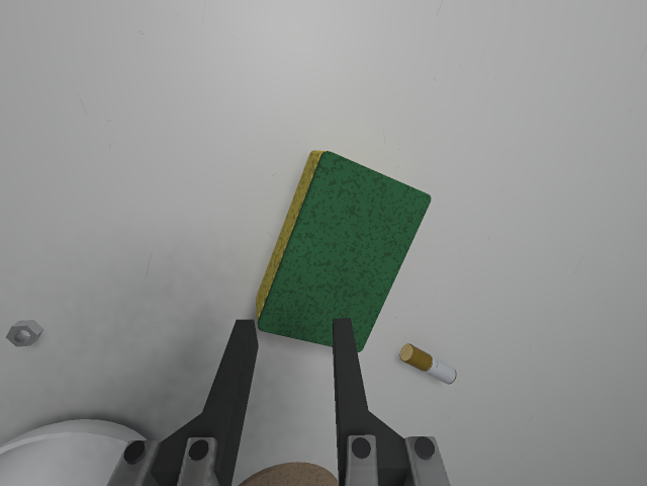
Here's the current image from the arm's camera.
the sponge left or right of hand: right
the nut left or right of hand: left
point (x=129, y=66) left or right of hand: left
the battery left or right of hand: right
the bowl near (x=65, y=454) left or right of hand: left
point (x=486, y=7) left or right of hand: right
forward gap from the gripper tips along the approach axis to the sponge (cm): 6.5
